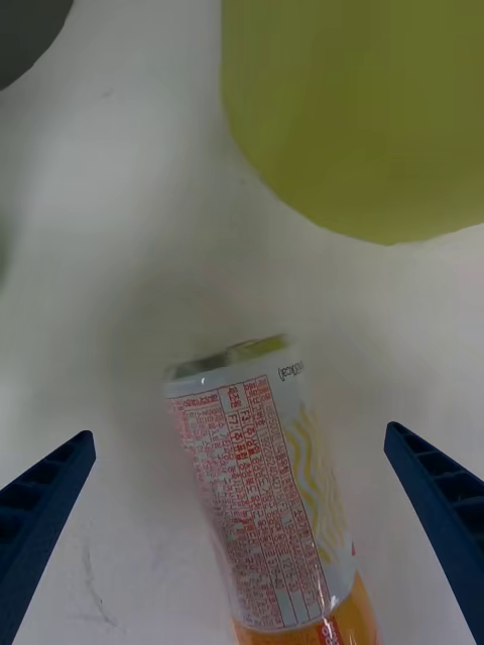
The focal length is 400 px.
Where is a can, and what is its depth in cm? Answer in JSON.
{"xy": [267, 493], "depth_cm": 12.1}
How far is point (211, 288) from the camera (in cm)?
17.6
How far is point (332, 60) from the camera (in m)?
0.155
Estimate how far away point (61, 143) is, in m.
0.172
